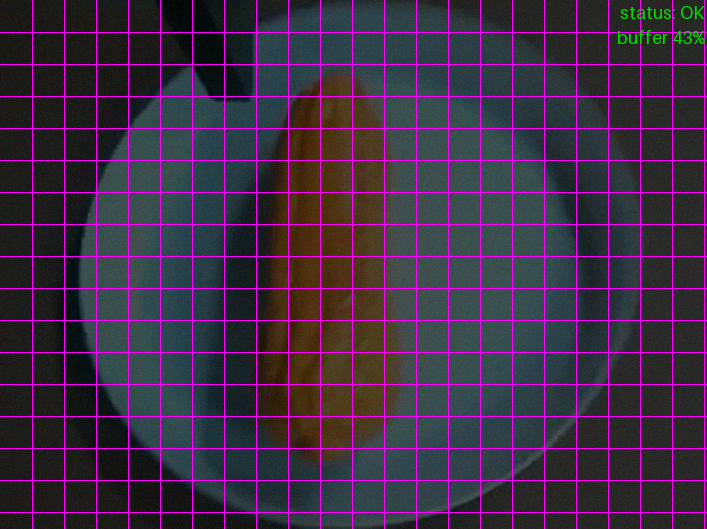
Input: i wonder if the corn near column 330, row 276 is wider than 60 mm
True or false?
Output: false
